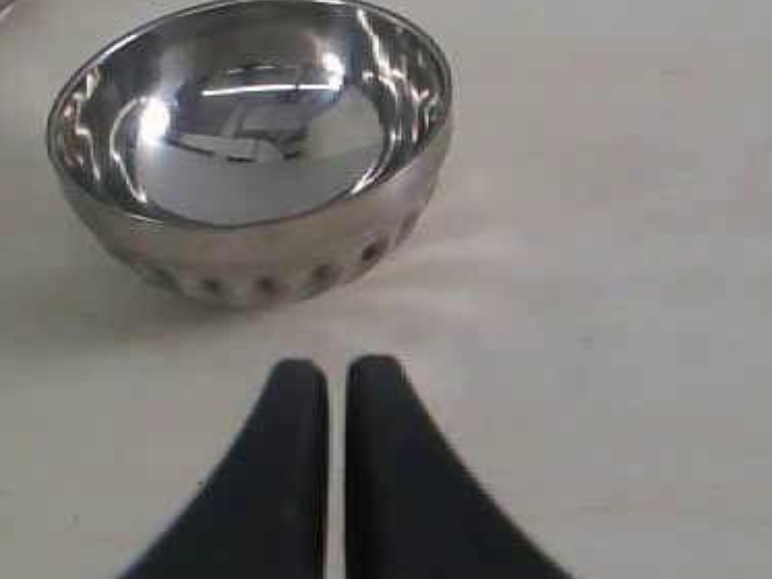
[request] Is the gripper currently to the right of the plain steel bowl seen at 247,147, so that it must move left?
[reply] Yes
[request] How far forward, along the gripper's axis, is the plain steel bowl seen at 247,147 from the tips of the jaws (m)?
[reply] 0.241 m
